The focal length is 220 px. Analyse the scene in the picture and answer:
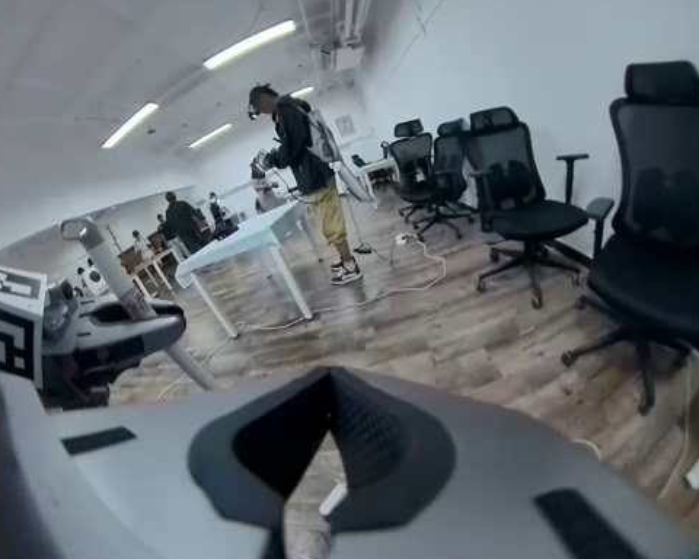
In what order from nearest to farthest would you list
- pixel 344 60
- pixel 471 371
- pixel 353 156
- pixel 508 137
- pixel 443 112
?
pixel 471 371, pixel 508 137, pixel 443 112, pixel 344 60, pixel 353 156

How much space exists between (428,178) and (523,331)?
1.95 m

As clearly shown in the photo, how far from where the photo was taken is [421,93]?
7.163 feet

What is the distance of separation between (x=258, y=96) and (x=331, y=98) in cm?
492.1

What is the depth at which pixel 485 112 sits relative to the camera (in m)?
1.08

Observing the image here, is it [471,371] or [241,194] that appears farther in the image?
[241,194]

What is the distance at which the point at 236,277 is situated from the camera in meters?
3.04

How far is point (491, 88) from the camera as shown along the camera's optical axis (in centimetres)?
121.1

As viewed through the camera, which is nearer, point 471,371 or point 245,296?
point 471,371

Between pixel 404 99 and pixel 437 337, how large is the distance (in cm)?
343.0

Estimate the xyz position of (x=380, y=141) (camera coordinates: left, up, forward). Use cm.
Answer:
(-82.6, 338.8, 481.2)

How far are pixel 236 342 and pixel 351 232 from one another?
6.999 ft

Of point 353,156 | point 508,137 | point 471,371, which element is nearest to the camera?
point 471,371

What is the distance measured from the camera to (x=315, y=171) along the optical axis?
4.659ft

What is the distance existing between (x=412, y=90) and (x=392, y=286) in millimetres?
2733

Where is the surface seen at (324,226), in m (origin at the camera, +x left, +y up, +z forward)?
(0.199, 0.419, 1.683)

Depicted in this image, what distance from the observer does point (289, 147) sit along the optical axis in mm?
1310

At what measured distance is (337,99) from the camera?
4.70 meters

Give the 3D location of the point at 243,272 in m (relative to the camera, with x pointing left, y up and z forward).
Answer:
(1.599, 0.081, 3.105)

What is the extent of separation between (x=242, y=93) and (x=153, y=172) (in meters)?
2.84

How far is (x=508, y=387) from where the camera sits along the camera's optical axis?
77.7 cm

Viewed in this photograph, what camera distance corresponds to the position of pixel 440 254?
6.044 feet

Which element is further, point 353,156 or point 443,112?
point 353,156
